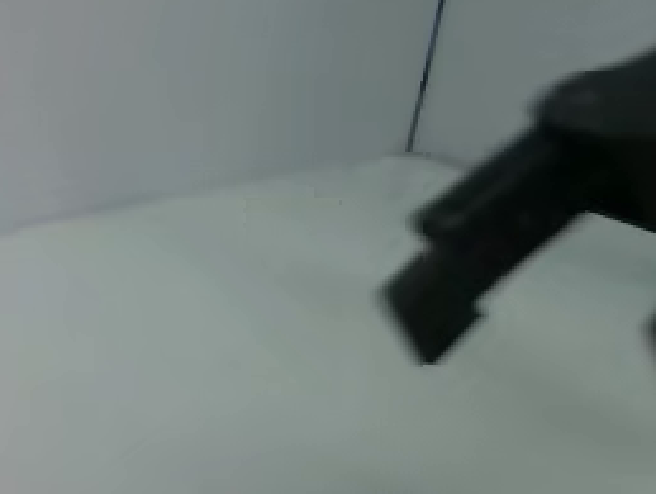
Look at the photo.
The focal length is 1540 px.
viewer distance to pixel [477, 34]:
89.6 cm
closer to camera (pixel [214, 252] vs pixel [507, 416]):
pixel [507, 416]
sensor-to-pixel [196, 282] distance:
63.3 cm
depth to pixel [203, 62]:
72.2 cm
